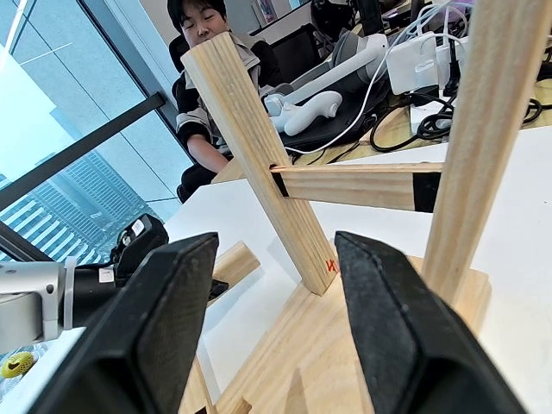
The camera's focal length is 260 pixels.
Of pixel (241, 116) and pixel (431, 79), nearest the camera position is pixel (241, 116).
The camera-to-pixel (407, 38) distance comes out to 47.7 cm.
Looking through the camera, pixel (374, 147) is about 43.6 cm away.
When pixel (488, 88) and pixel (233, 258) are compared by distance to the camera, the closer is pixel (488, 88).
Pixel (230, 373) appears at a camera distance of 24.7 cm.
